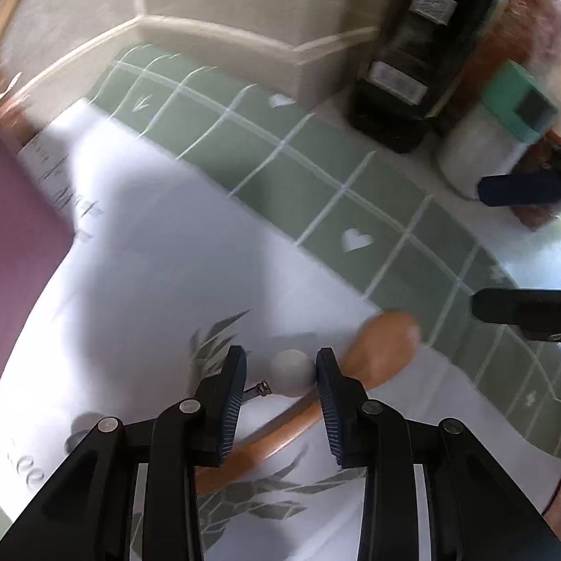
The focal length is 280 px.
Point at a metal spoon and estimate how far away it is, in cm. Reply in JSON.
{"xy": [290, 373], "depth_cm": 11.6}
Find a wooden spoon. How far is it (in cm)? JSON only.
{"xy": [386, 340], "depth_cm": 13.3}
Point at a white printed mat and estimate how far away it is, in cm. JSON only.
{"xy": [170, 265], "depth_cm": 13.8}
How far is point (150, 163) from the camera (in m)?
0.155
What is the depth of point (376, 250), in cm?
15.2
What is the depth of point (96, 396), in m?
0.112
